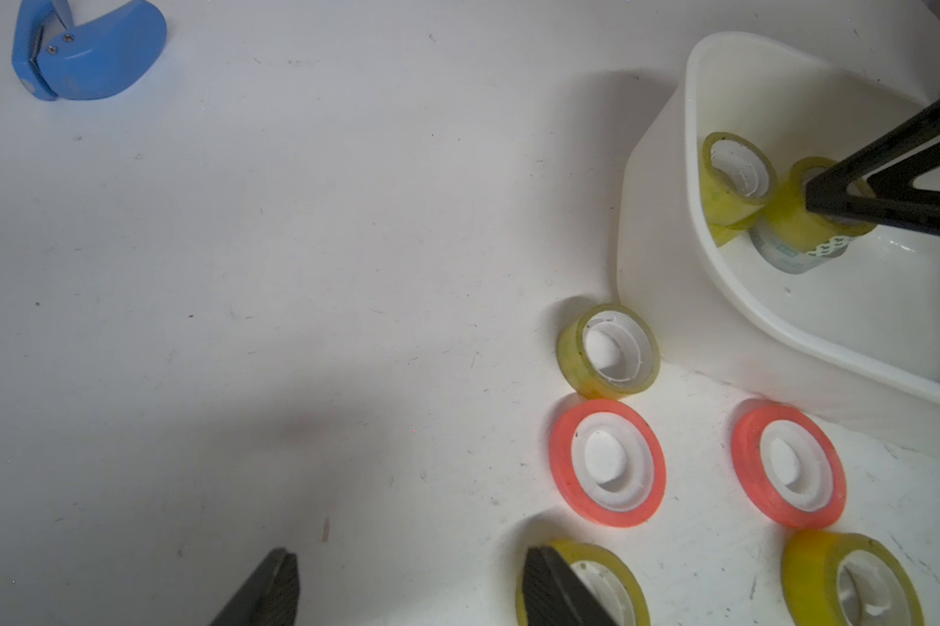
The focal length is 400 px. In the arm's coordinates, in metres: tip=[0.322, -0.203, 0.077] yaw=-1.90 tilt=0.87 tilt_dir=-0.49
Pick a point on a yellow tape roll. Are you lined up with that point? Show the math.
Yellow tape roll: at (607, 577)
Where the gripper would land if lowered vertically: (382, 542)
Offset right in the image ≈ 0.086 m
Offset up in the image ≈ -0.012 m
Image right, in the arm's axes = (cos(yaw), sin(yaw)) = (cos(-1.90), sin(-1.90)) = (-0.323, -0.946)
Image up, in the arm's axes = (-sin(yaw), cos(yaw)) = (0.946, -0.323)
Move = offset right × image right + offset up × image up = 0.086 × (-0.323, -0.946) + (-0.012) × (0.946, -0.323) = (-0.039, -0.077) m
Target = tip + move = (0.322, -0.203) + (-0.039, -0.077) = (0.283, -0.280) m
Length of the move = √((-0.039)² + (-0.077)²) = 0.086 m
Lined up (within 0.02 m)? 0.086 ≥ 0.02, so no
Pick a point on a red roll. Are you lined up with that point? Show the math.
Red roll: at (793, 479)
Where the gripper would land if lowered vertically: (382, 542)
Offset right in the image ≈ 0.203 m
Offset up in the image ≈ 0.023 m
Image right, in the arm's axes = (cos(yaw), sin(yaw)) = (cos(-1.90), sin(-1.90)) = (-0.323, -0.946)
Image up, in the arm's axes = (-sin(yaw), cos(yaw)) = (0.946, -0.323)
Move = offset right × image right + offset up × image up = 0.203 × (-0.323, -0.946) + 0.023 × (0.946, -0.323) = (-0.044, -0.199) m
Target = tip + move = (0.322, -0.203) + (-0.044, -0.199) = (0.278, -0.402) m
Length of the move = √((-0.044)² + (-0.199)²) = 0.204 m
Lined up (within 0.02 m)? 0.204 ≥ 0.02, so no
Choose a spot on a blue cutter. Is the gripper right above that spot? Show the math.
Blue cutter: at (87, 62)
Where the gripper would land if lowered vertically: (382, 542)
Offset right in the image ≈ -0.144 m
Offset up in the image ≈ 0.191 m
Image right, in the arm's axes = (cos(yaw), sin(yaw)) = (cos(-1.90), sin(-1.90)) = (-0.323, -0.946)
Image up, in the arm's axes = (-sin(yaw), cos(yaw)) = (0.946, -0.323)
Move = offset right × image right + offset up × image up = -0.144 × (-0.323, -0.946) + 0.191 × (0.946, -0.323) = (0.227, 0.075) m
Target = tip + move = (0.322, -0.203) + (0.227, 0.075) = (0.549, -0.128) m
Length of the move = √(0.227² + 0.075²) = 0.239 m
Lined up (within 0.02 m)? 0.239 ≥ 0.02, so no
